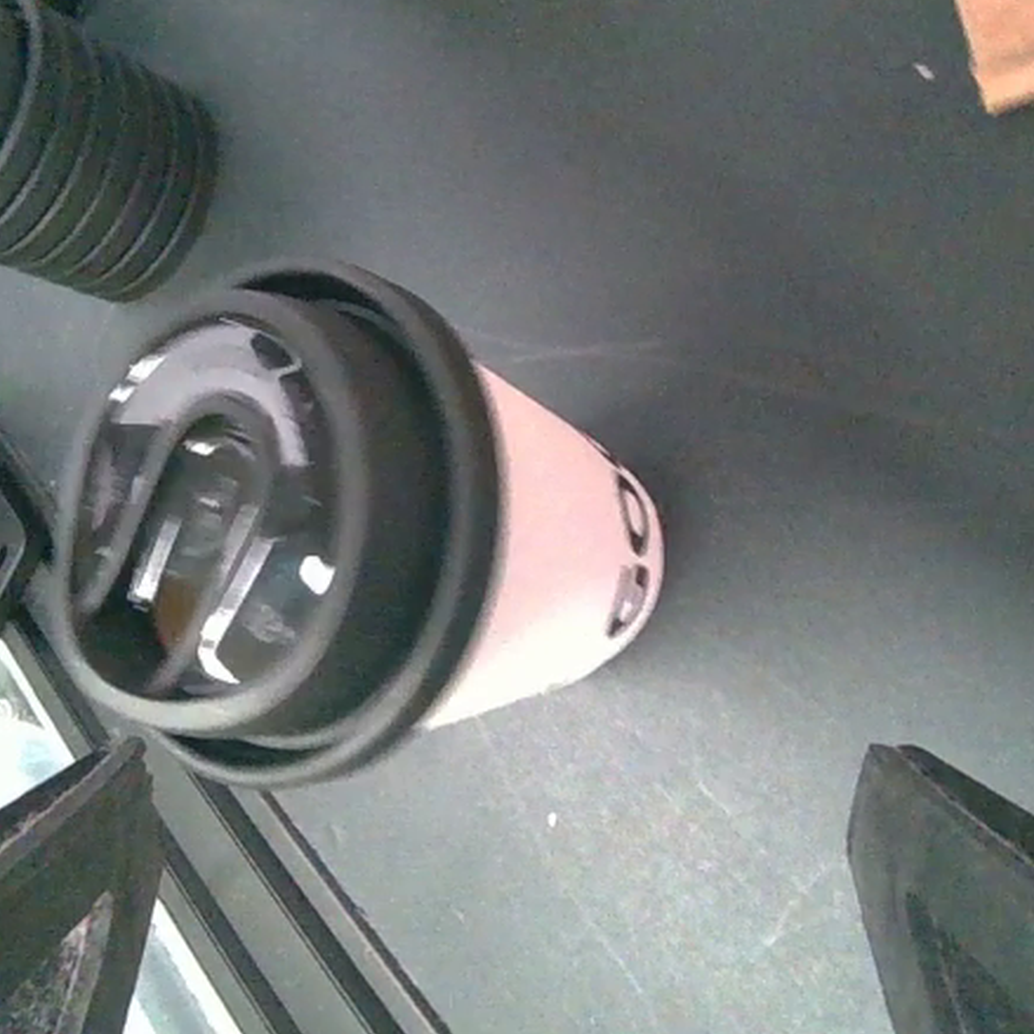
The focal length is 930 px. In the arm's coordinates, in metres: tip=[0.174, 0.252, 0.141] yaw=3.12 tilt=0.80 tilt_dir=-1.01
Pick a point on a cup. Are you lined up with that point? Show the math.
Cup: at (337, 547)
Where the gripper would land if lowered straight down: (797, 717)
Error right in the picture ~ -0.033 m
Error up in the picture ~ 0.029 m
Picture right, in the arm's axes = (cos(yaw), sin(yaw)) = (cos(3.12), sin(3.12)) = (-1.000, 0.022)
Picture up, in the arm's axes = (-sin(yaw), cos(yaw)) = (-0.022, -1.000)
Move = error right * picture right + error up * picture up = -0.033 * (-1.000, 0.022) + 0.029 * (-0.022, -1.000) = (0.032, -0.030) m
Target = tip + move = (0.174, 0.252) + (0.032, -0.030) = (0.206, 0.222) m
Length of the move = sqrt(0.032**2 + (-0.030)**2) = 0.044 m
Lined up (within 0.02 m)? 0.044 >= 0.02, so no
